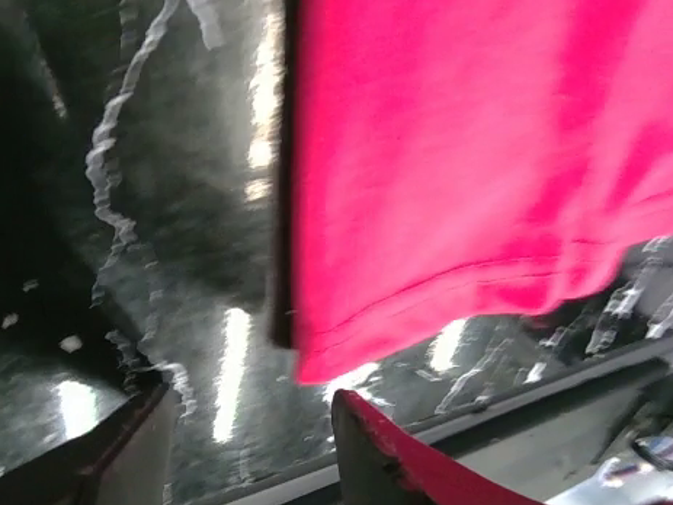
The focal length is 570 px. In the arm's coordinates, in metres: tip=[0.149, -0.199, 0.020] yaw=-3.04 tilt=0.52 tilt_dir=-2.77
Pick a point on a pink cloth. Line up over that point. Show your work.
Pink cloth: at (506, 127)
Going straight down, the gripper lands at: (228, 367)
Gap right in the image ≈ 0.072 m
Gap up in the image ≈ 0.059 m
Image right, in the arm's axes = (cos(yaw), sin(yaw)) = (cos(-3.04), sin(-3.04)) = (-0.995, -0.101)
Image up, in the arm's axes = (-sin(yaw), cos(yaw)) = (0.101, -0.995)
Move = gap right · image right + gap up · image up = 0.072 · (-0.995, -0.101) + 0.059 · (0.101, -0.995) = (-0.066, -0.066) m
Target = tip + move = (0.149, -0.199) + (-0.066, -0.066) = (0.083, -0.265) m
Length of the move = √((-0.066)² + (-0.066)²) = 0.093 m
Lined up before moving (within 0.02 m)? 0.093 ≥ 0.02, so no
